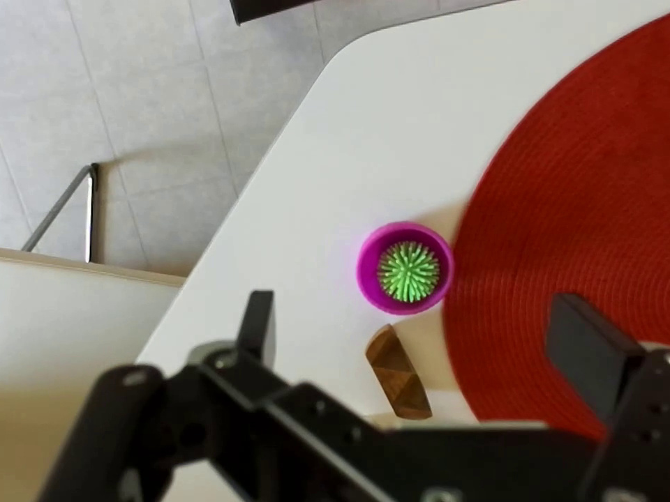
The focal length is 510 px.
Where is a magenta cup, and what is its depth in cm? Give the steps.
Position in the image: (402, 231)
Endpoints: (359, 257), (451, 280)
Apparent size = sqrt((451 - 359)**2 + (280 - 257)**2) = 95 px
True size ~ 5.7 cm
Distance from the camera = focal length * true size / apparent size = 510 * 5.7 / 95 = 30.6 cm
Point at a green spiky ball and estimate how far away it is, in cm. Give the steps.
Position in the image: (408, 262)
Endpoints: (377, 271), (439, 271)
Apparent size = 439 - 377 = 62 px
True size ~ 3.7 cm
Distance from the camera = focal length * true size / apparent size = 510 * 3.7 / 62 = 30.4 cm
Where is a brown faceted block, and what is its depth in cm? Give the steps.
Position in the image: (386, 356)
Endpoints: (381, 384), (413, 368)
Apparent size = sqrt((413 - 381)**2 + (384 - 368)**2) = 36 px
True size ~ 2.5 cm
Distance from the camera = focal length * true size / apparent size = 510 * 2.5 / 36 = 35.4 cm
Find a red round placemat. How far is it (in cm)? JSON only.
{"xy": [613, 217], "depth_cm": 32.5}
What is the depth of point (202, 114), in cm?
105.6
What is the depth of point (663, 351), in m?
0.120
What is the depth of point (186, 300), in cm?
35.8
